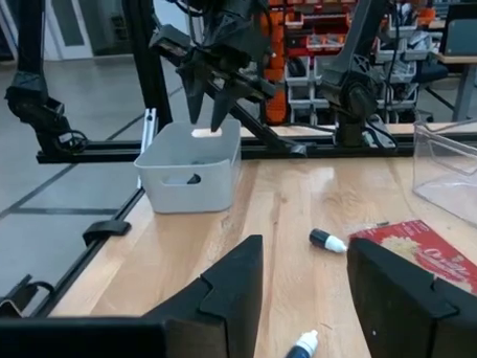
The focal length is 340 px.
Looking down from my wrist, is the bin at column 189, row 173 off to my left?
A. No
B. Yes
B. Yes
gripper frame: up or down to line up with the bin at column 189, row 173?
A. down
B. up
A. down
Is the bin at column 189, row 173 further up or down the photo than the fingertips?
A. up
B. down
A. up
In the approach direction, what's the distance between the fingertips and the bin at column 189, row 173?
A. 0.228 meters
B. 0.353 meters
B. 0.353 meters
